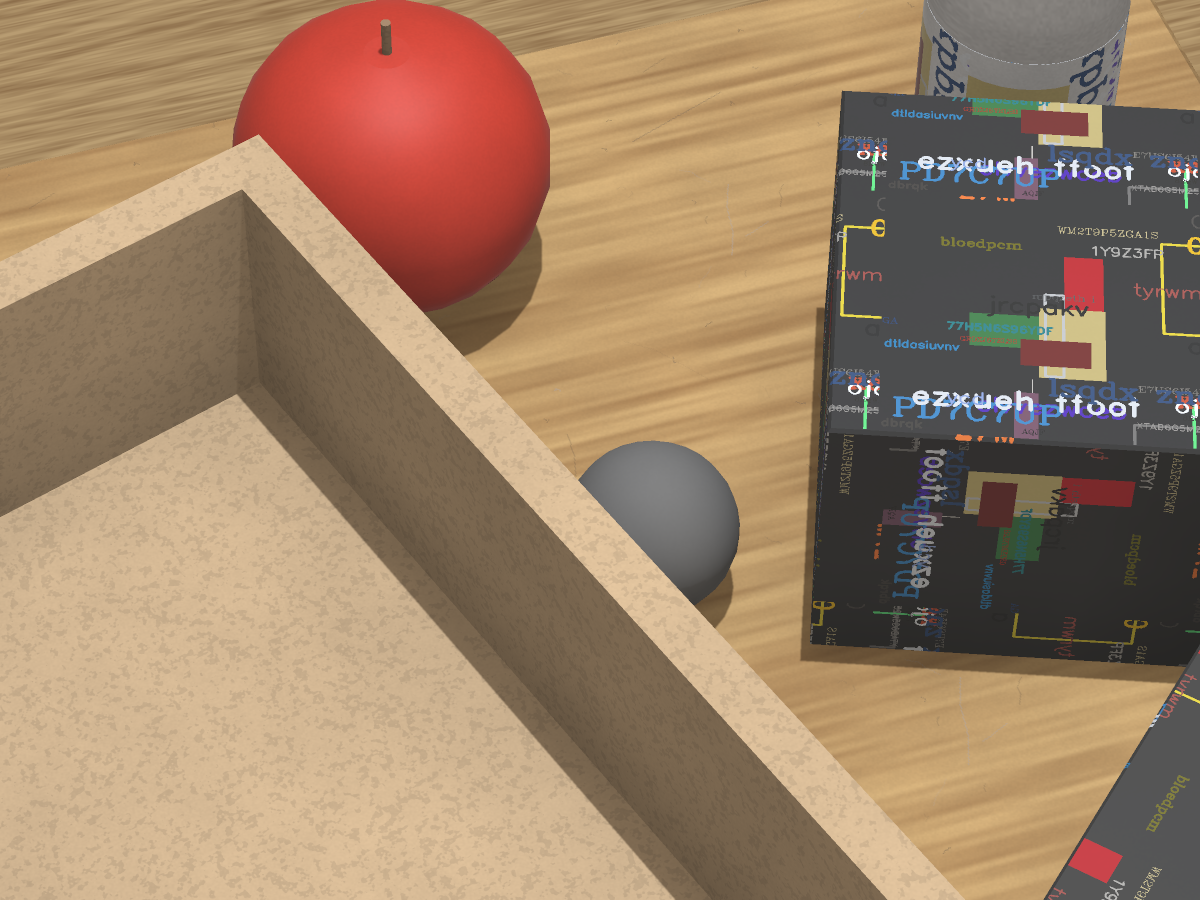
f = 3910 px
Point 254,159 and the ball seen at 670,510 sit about 14 cm from each other.
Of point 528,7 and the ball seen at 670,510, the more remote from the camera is point 528,7.
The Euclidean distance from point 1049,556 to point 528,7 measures 135 cm.
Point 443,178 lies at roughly 97 cm from the camera.
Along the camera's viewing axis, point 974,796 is 93 cm out.
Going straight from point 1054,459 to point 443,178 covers 18 cm.
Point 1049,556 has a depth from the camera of 92 cm.
